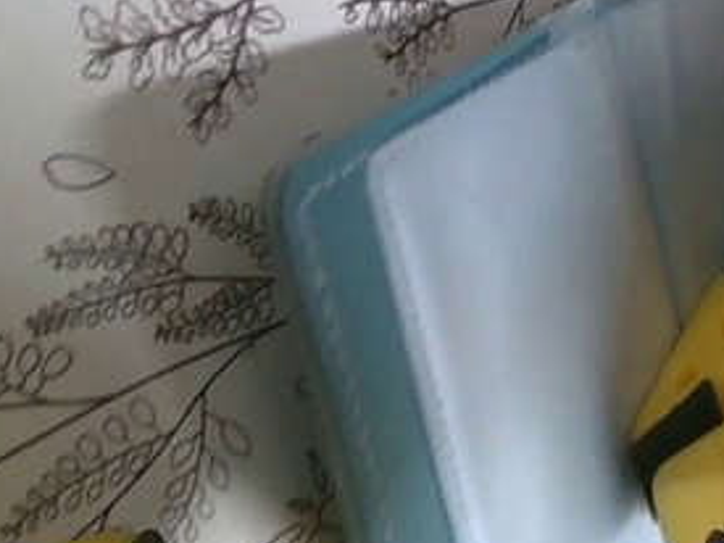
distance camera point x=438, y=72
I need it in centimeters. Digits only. 13.3
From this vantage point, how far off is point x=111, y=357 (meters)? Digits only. 0.103
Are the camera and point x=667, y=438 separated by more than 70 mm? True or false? true
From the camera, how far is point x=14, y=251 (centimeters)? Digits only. 9.6
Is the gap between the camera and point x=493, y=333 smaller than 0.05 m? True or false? false
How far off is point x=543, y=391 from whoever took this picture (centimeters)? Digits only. 13.5
